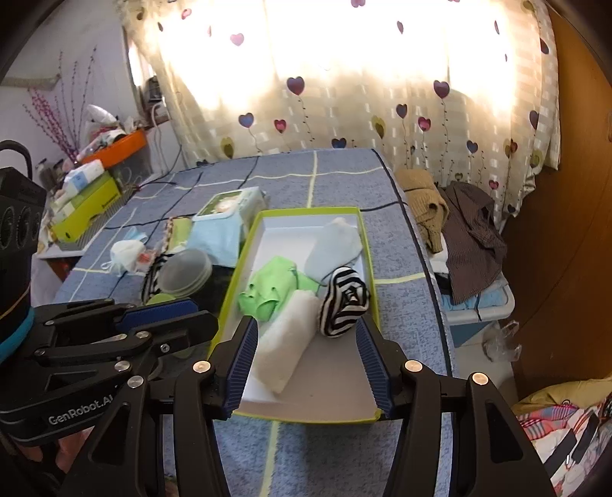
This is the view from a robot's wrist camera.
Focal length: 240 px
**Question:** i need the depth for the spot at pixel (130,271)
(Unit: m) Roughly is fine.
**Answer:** 0.33 metres

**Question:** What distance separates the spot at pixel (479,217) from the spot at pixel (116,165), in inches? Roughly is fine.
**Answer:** 52 inches

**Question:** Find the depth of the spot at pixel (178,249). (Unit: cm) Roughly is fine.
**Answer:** 33 centimetres

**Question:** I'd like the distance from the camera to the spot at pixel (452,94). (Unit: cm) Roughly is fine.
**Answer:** 51 centimetres

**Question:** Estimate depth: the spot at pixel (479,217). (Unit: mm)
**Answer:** 645 millimetres

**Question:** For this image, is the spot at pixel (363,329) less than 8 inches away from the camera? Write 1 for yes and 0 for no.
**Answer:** 1

